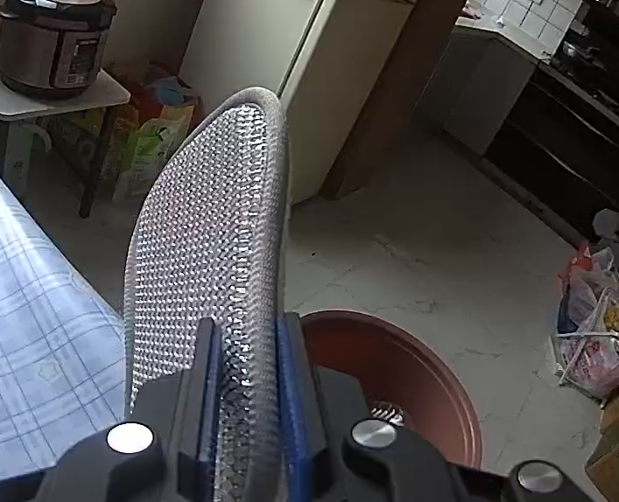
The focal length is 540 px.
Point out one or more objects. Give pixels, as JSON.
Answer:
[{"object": "grey mesh slipper", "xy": [201, 254]}]

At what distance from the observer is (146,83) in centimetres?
167.4

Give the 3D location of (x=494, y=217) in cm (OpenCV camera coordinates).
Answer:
(100.1, -16.7, 279.7)

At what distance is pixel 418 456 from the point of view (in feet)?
0.263

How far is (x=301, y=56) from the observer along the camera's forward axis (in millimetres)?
1445

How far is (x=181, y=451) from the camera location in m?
0.080

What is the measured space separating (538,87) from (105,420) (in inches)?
121.88

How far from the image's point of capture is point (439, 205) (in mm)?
2588

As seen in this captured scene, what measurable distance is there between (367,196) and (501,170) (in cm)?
125.5

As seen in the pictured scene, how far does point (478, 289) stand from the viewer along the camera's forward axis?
2.177 metres

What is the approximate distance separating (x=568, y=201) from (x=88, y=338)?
10.270 ft

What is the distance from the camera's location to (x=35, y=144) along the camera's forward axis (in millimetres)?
1365

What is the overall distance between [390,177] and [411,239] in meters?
0.468

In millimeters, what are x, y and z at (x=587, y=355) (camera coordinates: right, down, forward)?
(1108, 429, 1911)

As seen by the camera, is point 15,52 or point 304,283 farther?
point 304,283

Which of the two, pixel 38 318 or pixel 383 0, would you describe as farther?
pixel 383 0

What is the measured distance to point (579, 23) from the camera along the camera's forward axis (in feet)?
9.622

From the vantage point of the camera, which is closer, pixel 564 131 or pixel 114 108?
pixel 114 108
